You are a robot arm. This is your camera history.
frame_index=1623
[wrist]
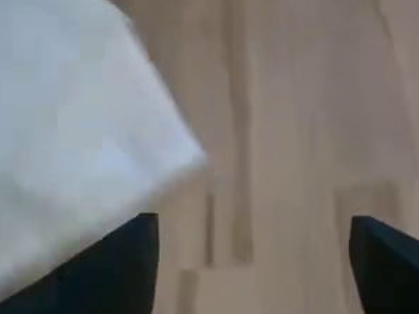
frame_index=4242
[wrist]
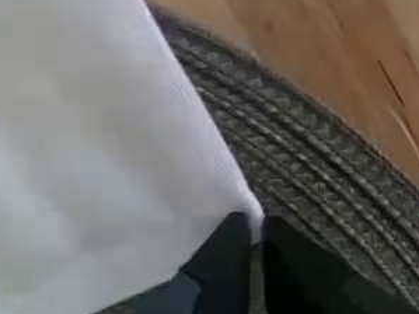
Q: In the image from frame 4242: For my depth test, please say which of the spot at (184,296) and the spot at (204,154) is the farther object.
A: spot at (204,154)
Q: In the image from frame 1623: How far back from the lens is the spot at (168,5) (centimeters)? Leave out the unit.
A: 35.4
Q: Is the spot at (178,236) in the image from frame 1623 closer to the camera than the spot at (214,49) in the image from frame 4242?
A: No.
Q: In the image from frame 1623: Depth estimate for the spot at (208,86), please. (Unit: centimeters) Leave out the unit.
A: 30.3
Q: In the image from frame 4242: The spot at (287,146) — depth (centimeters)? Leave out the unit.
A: 11.0
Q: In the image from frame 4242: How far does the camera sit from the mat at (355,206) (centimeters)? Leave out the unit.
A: 11.2
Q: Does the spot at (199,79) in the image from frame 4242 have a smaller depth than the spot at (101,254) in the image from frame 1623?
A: No.
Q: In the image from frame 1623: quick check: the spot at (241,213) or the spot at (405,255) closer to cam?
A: spot at (405,255)
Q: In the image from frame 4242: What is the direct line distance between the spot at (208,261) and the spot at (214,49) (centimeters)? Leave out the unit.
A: 5.2
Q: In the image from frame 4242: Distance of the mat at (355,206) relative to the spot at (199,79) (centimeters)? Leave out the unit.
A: 4.9
